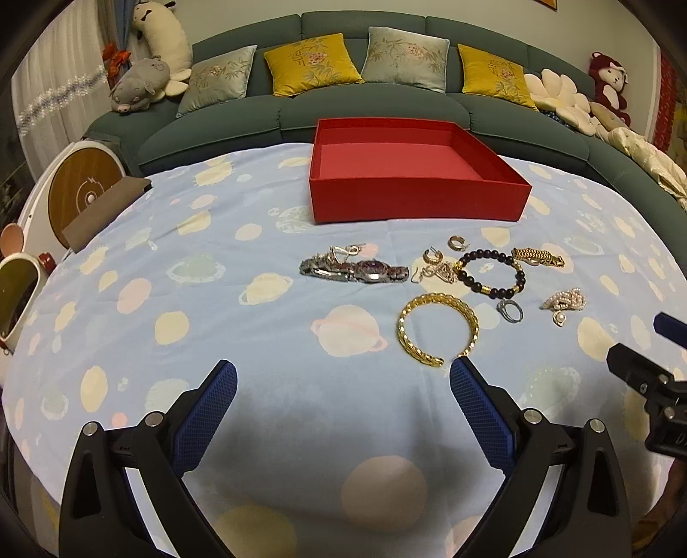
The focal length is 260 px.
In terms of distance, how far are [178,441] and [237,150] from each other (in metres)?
1.039

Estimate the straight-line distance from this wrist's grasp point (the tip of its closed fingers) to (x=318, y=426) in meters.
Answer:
0.048

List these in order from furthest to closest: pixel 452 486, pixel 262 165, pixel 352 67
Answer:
pixel 352 67
pixel 262 165
pixel 452 486

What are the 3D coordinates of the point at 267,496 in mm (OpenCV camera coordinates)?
(-43, 115, 109)

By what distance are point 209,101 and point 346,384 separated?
56.25 inches

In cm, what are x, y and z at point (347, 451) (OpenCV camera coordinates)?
(0.1, 9.1, 12.8)

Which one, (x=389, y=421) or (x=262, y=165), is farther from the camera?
(x=262, y=165)

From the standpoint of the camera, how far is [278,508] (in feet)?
0.344

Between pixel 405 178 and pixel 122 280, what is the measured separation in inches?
12.75

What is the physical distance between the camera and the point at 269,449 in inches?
5.08

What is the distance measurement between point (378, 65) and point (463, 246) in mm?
1247

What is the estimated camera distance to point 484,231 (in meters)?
0.245

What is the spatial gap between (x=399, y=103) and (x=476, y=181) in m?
0.791

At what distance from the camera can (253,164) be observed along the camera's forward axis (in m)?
0.377

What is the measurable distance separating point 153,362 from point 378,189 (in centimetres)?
24.5

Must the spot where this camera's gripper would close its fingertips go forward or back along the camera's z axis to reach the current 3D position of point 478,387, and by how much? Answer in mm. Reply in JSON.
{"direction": "back", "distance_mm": 46}

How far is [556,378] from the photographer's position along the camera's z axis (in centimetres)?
14.1

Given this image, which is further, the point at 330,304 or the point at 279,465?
the point at 330,304

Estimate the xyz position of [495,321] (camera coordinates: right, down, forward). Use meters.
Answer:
(0.114, 0.025, 0.179)

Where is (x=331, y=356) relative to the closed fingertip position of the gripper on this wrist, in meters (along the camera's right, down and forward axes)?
(-0.009, 0.010, 0.038)

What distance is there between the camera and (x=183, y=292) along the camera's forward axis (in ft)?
0.692

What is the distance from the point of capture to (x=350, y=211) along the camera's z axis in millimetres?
251

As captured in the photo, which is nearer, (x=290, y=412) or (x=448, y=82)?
(x=290, y=412)

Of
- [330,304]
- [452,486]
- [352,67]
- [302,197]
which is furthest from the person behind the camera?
[352,67]

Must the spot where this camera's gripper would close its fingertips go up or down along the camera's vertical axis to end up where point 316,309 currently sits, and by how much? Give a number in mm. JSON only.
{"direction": "up", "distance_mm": 20}

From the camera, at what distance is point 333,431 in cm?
13.7

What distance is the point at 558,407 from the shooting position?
0.126 meters
